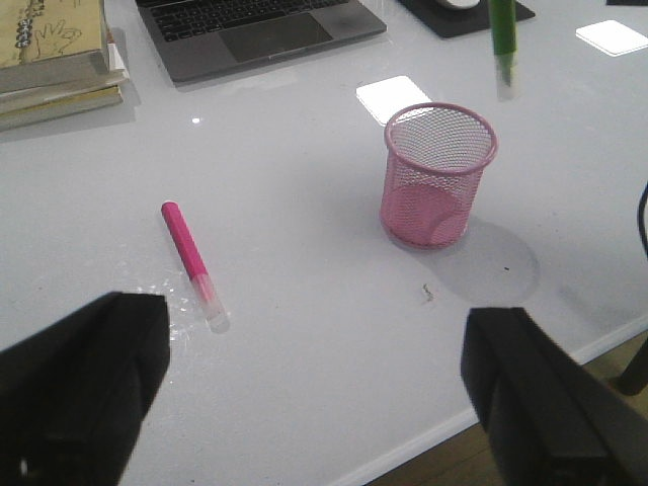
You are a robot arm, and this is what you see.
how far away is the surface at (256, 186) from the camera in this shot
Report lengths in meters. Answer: About 0.500 meters.
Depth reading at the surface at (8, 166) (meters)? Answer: About 0.521 meters.
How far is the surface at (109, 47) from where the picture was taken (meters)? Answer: About 0.604 meters.
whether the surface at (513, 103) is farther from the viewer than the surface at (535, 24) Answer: No.
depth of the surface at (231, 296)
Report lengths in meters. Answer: About 0.415 meters.
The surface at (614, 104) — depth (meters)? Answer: About 0.589 meters.
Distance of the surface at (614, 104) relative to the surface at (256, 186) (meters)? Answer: About 0.430 meters.
